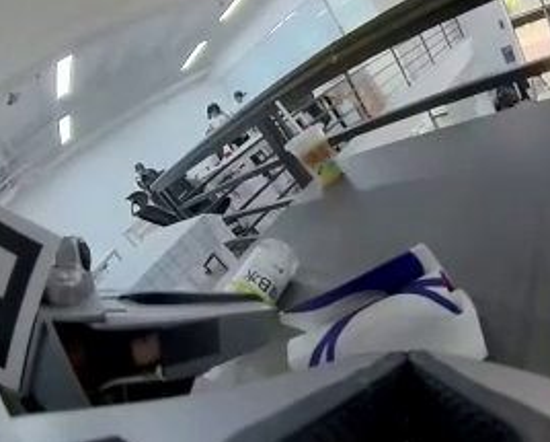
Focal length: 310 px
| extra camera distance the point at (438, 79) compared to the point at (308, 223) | 361 cm. |
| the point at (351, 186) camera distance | 61 cm. |
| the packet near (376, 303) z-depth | 20 cm. |
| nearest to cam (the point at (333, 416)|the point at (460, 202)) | The point at (333, 416). |
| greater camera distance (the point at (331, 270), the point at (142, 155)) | The point at (142, 155). |
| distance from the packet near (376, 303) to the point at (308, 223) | 41 cm. |
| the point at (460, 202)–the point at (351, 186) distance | 29 cm. |
